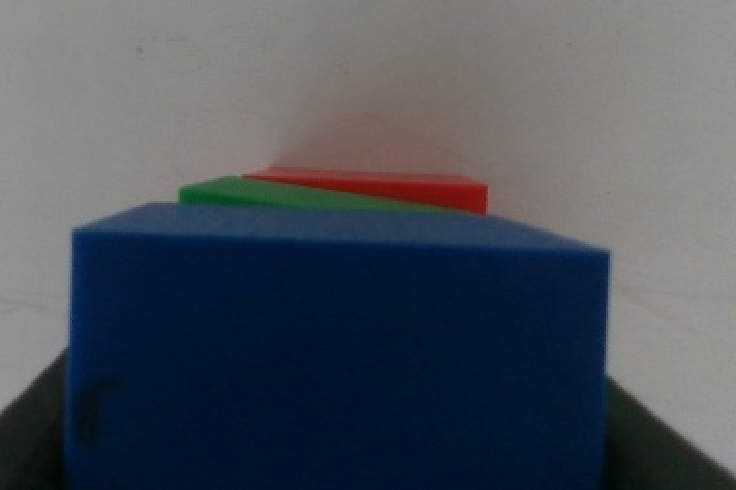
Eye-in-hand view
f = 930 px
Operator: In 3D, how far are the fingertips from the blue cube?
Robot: 0.027 meters
